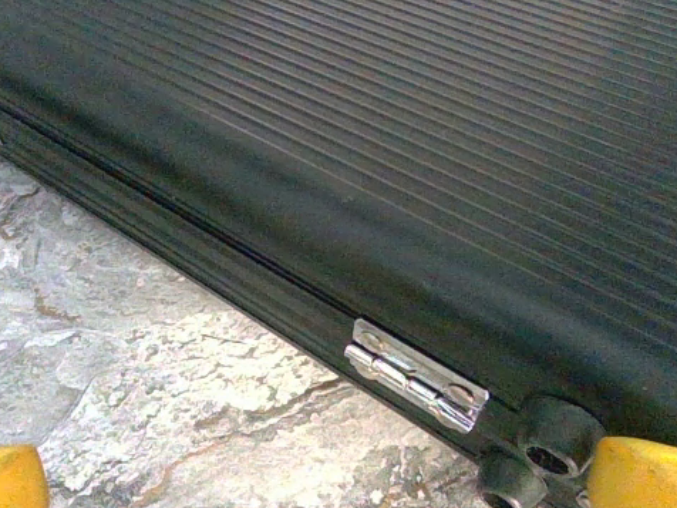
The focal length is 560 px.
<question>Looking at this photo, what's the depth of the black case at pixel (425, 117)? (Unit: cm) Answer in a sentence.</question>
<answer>The black case at pixel (425, 117) appears at a camera distance of 13.1 centimeters.</answer>
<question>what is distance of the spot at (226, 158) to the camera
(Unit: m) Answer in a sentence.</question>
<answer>The distance between the lens and the spot at (226, 158) is 0.124 meters.</answer>
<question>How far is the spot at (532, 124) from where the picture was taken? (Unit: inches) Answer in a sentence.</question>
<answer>The spot at (532, 124) lies at roughly 5.2 inches from the camera.</answer>
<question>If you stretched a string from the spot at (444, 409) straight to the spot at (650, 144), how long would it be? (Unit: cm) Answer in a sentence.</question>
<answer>The segment joining the spot at (444, 409) and the spot at (650, 144) has a length of 7.6 centimeters.</answer>
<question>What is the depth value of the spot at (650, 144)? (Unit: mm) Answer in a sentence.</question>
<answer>Measured from the camera, the spot at (650, 144) is 129 millimeters away.</answer>
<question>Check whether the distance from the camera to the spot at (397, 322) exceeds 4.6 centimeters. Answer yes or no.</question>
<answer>yes</answer>
